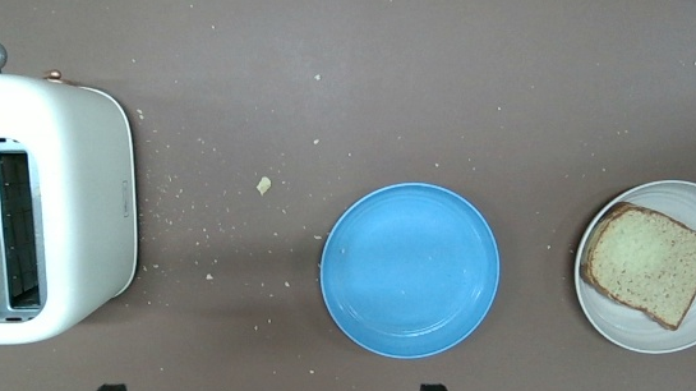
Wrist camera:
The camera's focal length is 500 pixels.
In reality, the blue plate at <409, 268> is 19.7 centimetres wide.
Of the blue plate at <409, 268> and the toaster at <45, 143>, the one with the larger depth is the blue plate.
